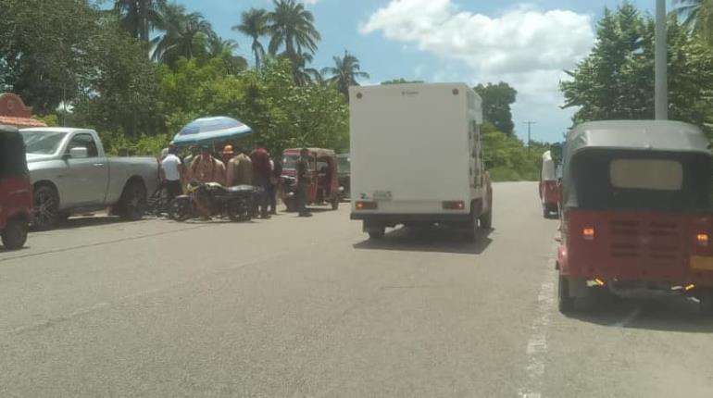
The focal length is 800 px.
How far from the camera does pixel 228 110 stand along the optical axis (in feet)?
110

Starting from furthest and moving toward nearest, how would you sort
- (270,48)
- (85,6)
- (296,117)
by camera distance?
(270,48)
(85,6)
(296,117)

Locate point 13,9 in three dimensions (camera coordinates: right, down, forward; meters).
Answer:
(-15.60, -8.61, 36.25)

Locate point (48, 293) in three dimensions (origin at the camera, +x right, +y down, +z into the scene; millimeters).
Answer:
(-3574, 1102, 9258)

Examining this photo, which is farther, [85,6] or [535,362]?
[85,6]

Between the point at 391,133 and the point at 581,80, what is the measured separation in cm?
1353

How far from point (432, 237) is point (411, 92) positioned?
11.1ft

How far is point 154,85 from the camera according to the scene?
147 ft

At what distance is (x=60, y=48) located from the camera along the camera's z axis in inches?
1484

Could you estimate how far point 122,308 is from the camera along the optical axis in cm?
841

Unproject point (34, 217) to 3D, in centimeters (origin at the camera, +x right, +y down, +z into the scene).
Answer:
(-646, 38, 1602)

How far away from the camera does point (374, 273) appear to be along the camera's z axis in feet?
37.4

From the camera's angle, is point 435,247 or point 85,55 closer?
point 435,247

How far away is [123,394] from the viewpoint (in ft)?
18.2

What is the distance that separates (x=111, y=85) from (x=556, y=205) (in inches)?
1090

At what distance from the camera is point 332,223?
19.9 meters

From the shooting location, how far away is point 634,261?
8.54 m

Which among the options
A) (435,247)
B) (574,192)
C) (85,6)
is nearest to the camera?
(574,192)

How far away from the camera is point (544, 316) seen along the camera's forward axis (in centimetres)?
866

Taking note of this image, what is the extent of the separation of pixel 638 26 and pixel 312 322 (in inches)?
841

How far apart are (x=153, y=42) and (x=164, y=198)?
4504 cm

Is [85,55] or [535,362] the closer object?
[535,362]

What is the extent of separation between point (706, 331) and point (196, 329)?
509 centimetres
